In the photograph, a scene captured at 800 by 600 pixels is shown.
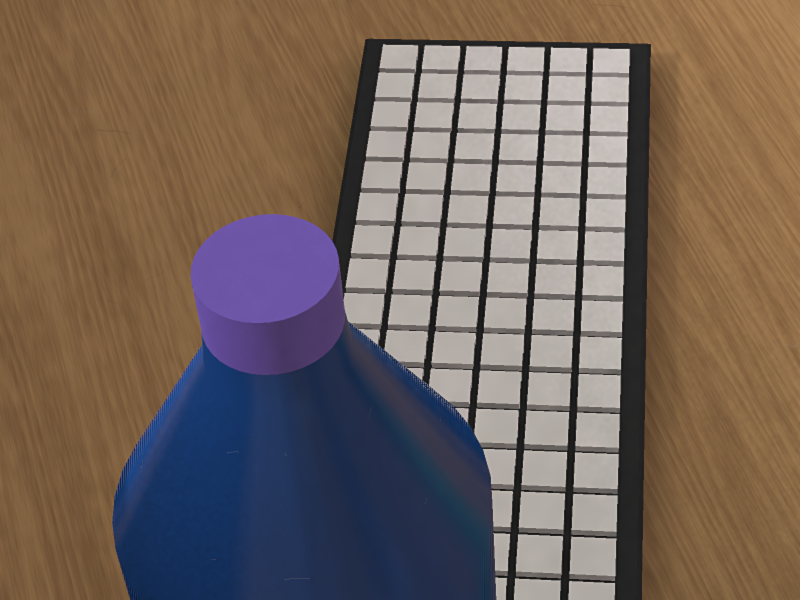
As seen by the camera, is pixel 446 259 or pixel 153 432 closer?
pixel 153 432

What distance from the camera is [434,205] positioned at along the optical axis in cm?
82.0

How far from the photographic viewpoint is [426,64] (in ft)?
2.89

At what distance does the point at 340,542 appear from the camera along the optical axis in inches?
16.40

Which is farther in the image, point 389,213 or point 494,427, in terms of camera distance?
point 389,213

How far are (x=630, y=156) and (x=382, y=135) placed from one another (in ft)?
0.35

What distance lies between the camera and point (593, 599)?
685mm

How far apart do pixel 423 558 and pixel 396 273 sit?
373 mm

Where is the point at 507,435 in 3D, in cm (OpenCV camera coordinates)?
(4.0, 5.1, 73.6)

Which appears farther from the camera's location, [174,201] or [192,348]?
[174,201]

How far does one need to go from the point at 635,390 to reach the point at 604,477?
0.05 meters

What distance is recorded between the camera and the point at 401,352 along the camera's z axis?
2.515 ft

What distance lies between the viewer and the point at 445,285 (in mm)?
789

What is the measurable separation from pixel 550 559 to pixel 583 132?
22.5 centimetres

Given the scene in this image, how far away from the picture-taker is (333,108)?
0.89 meters

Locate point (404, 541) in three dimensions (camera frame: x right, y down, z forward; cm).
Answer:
(0.1, 5.2, 42.4)

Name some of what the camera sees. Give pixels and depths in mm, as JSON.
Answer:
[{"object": "keyboard", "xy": [515, 280], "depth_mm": 789}]

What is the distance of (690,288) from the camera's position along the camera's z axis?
2.634 ft
